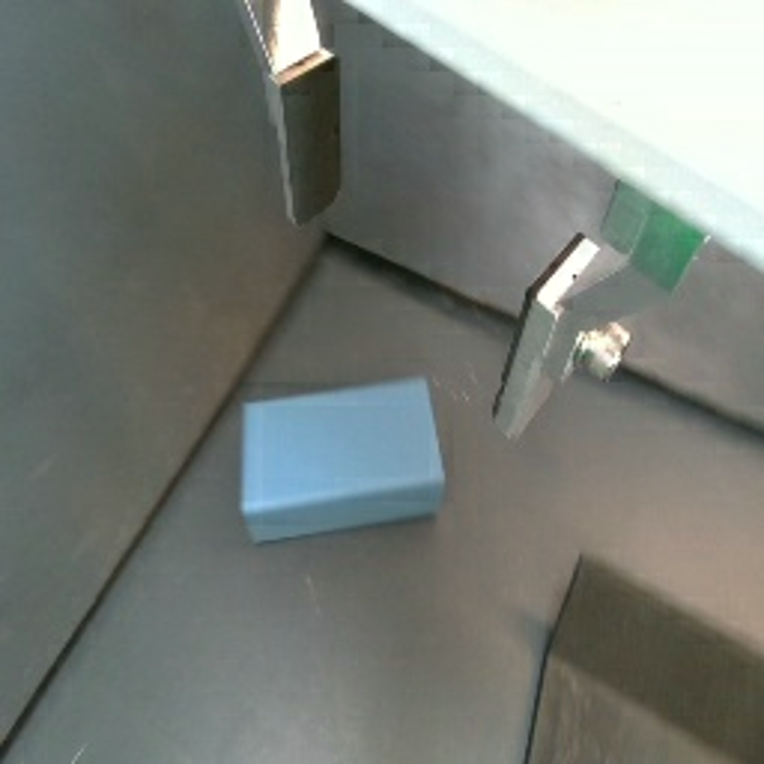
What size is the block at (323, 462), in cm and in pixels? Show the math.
Actual size ≈ 9.9 cm
Edge pixels: (242, 475), (437, 444)
Apparent size = sqrt((437 - 242)^2 + (475 - 444)^2) = 197 px
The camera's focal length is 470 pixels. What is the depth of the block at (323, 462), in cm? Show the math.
Distance from the camera = focal length * actual size / apparent size = 470 * 9.9 / 197 = 23.6 cm
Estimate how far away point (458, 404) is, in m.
0.291
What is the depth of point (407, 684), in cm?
22.0
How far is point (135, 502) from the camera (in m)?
0.245
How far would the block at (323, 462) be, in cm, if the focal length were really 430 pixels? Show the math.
Distance from the camera = focal length * actual size / apparent size = 430 * 9.9 / 197 = 21.6 cm
